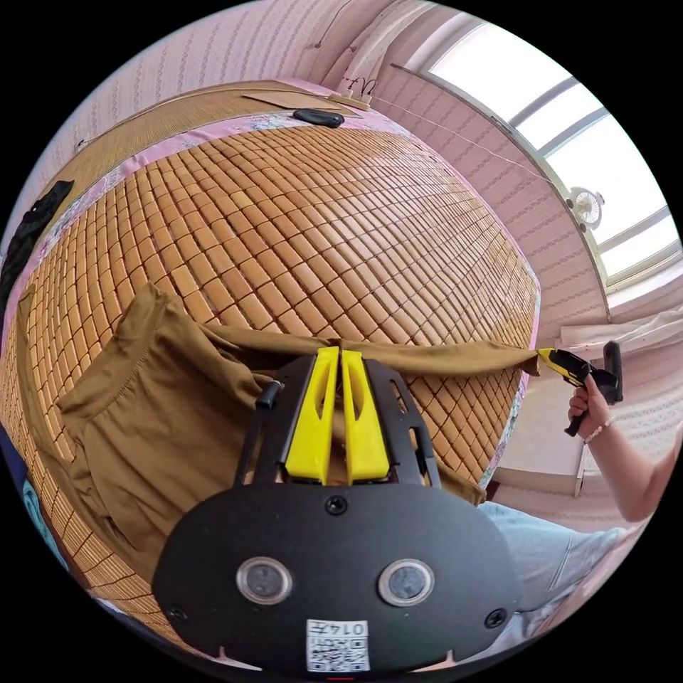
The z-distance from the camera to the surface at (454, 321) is 30.8 centimeters.
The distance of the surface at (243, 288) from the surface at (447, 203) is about 58.5 centimeters.
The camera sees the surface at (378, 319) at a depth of 25.5 centimeters.
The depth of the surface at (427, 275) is 31.6 centimeters.
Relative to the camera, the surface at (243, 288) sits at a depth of 20.5 centimeters.
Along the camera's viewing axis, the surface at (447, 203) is 43.5 centimeters out.
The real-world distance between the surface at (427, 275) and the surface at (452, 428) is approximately 25.1 centimeters.
